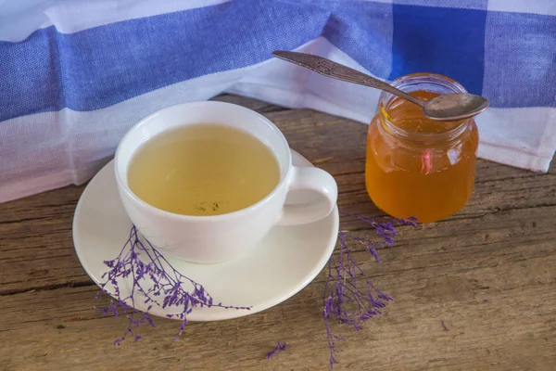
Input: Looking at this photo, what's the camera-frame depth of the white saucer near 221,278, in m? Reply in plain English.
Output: Estimated at 0.61 meters.
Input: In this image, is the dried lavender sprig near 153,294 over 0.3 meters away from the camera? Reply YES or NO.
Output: YES.
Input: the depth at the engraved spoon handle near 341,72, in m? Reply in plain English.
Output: Around 0.65 meters.
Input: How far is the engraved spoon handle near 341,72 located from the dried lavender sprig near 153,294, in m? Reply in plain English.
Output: Around 0.17 meters.
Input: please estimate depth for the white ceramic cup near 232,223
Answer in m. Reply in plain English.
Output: The camera is 0.57 meters from the white ceramic cup near 232,223.
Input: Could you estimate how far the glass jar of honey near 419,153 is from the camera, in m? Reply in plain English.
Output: 0.64 meters from the camera.
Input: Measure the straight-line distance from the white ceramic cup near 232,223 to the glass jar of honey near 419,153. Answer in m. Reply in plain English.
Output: Around 0.13 meters, point to point.
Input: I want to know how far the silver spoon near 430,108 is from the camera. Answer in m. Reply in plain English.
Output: Roughly 0.63 meters.
